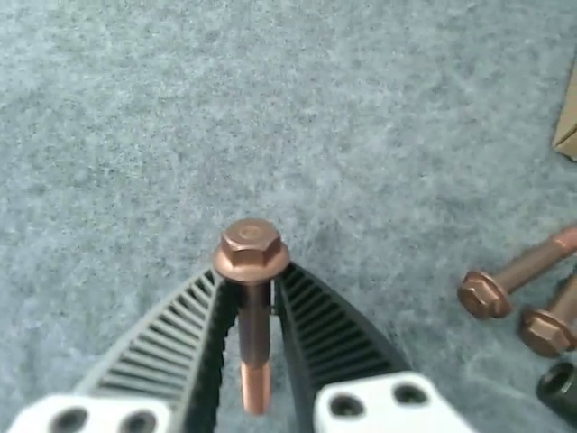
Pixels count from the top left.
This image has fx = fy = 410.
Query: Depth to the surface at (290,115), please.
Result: 8 inches.
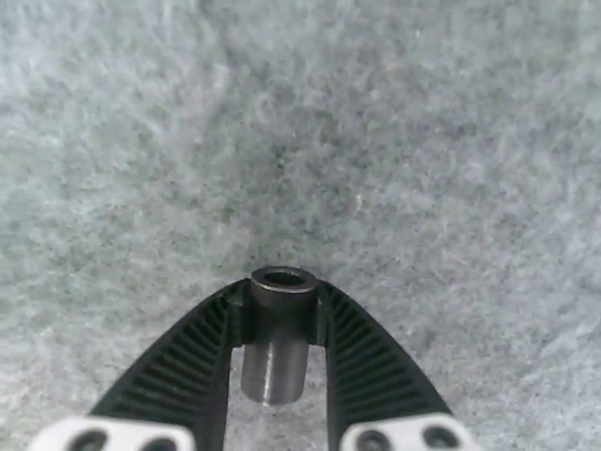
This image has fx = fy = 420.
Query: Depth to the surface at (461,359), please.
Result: 5 inches.
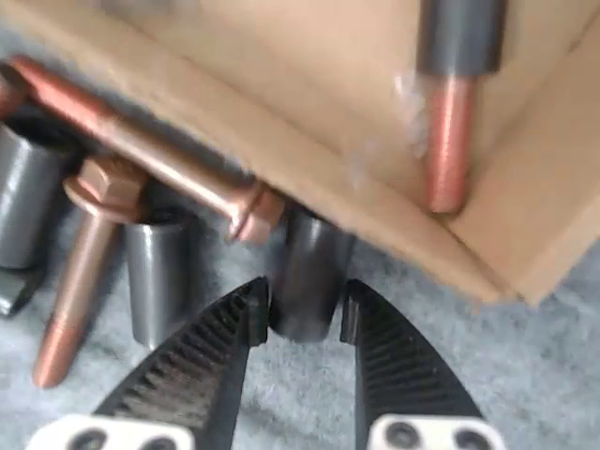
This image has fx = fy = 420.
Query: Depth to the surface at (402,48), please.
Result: 4 inches.
